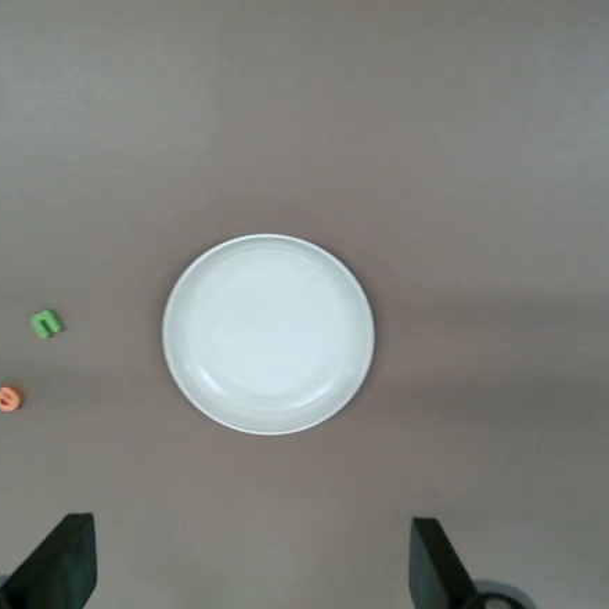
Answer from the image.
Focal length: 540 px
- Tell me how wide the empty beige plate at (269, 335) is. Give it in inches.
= 7.9
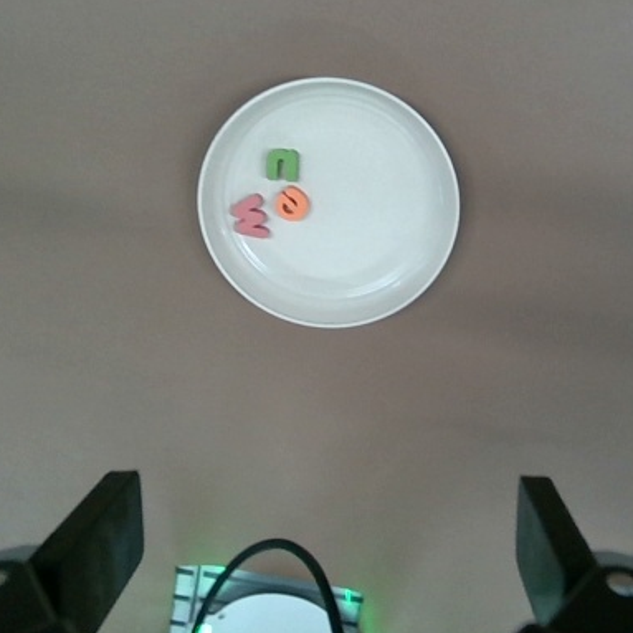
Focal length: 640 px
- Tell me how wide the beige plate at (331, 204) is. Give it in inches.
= 7.9
